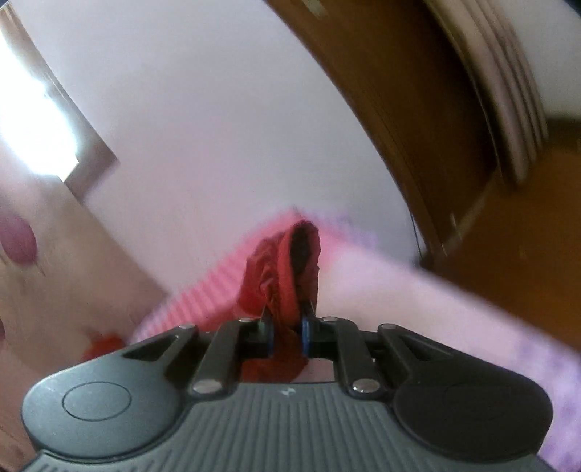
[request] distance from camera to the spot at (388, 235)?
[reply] roughly 747 millimeters
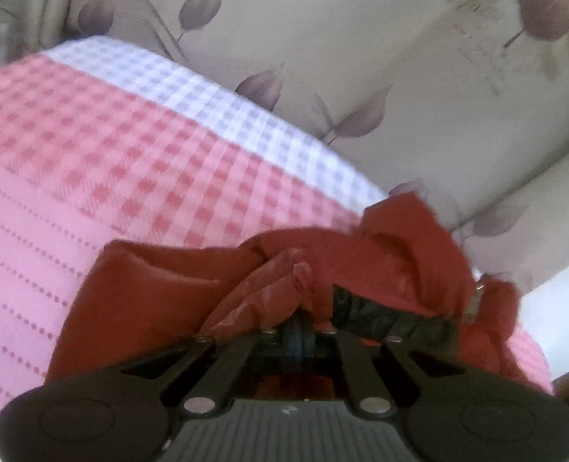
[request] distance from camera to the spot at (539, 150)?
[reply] roughly 287 millimeters
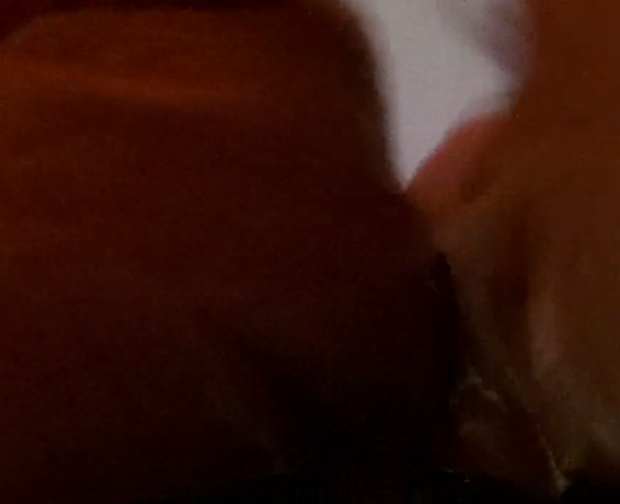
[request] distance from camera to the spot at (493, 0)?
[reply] roughly 353 millimeters
